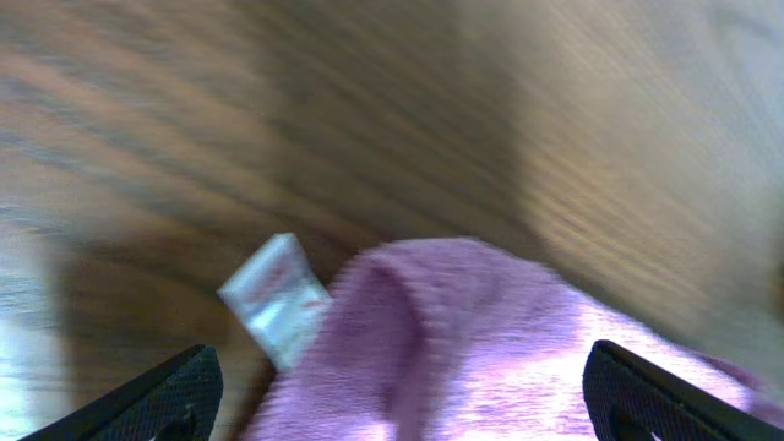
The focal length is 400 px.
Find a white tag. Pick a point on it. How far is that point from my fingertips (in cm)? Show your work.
Where the fingertips would meet: pixel (391, 362), depth ≈ 9.5 cm
White tag: pixel (276, 300), depth ≈ 11.3 cm
Forward = object depth − fingertip depth = 11.3 − 9.5 = 1.8 cm
Right of the fingertips ≈ -3.3 cm
Down from the fingertips ≈ -1.1 cm
Total distance = √(forward² + right² + down²) = √(1.8² + (-3.3)² + (-1.1)²) = 3.9 cm
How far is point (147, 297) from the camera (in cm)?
9.7
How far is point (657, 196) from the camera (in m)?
0.212
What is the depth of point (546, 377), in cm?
14.3
